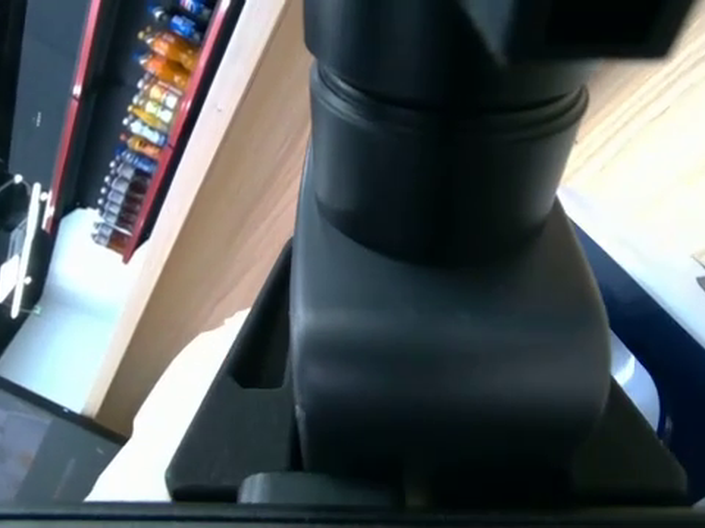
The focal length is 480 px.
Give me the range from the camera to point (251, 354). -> 8.8 cm
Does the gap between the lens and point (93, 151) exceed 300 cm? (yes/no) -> no
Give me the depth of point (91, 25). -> 165.6 cm
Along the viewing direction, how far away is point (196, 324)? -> 59.5 cm
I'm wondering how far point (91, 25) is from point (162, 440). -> 177.0 cm
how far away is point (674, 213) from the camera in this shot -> 17.9 cm
